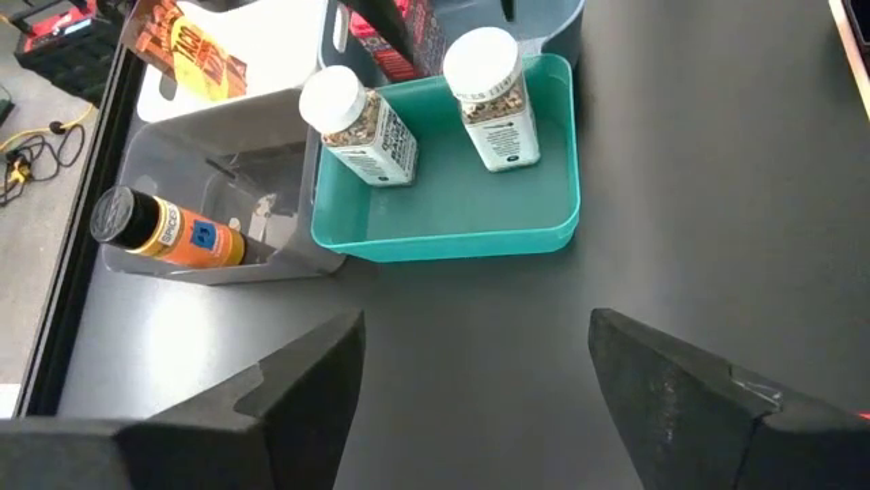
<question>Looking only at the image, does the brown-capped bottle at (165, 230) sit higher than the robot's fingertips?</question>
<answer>yes</answer>
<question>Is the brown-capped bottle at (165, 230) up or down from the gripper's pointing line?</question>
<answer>down</answer>
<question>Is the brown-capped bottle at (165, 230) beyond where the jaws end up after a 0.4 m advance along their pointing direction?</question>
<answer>no</answer>
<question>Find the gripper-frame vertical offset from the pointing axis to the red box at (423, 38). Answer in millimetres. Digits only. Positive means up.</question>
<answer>95</answer>
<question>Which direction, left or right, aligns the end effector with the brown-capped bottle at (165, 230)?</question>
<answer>left</answer>
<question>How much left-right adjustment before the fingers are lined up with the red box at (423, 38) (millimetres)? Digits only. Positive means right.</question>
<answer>-24</answer>
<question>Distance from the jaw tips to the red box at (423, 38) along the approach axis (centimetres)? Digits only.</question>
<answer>30.9</answer>
